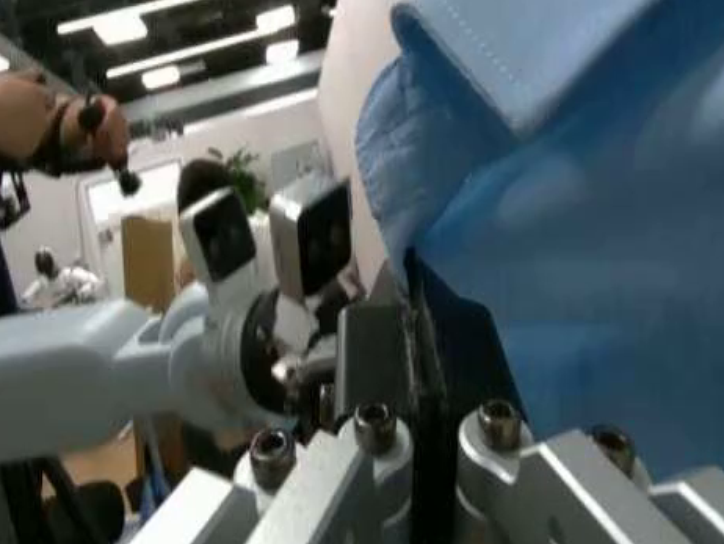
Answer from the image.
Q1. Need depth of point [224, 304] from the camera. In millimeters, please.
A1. 330 mm

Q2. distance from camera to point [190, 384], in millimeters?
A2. 358 mm

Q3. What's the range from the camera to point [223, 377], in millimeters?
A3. 329 mm

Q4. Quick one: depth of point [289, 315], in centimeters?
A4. 28.9 cm

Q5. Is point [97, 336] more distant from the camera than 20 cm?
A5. Yep

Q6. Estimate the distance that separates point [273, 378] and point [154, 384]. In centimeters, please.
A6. 12.9 cm

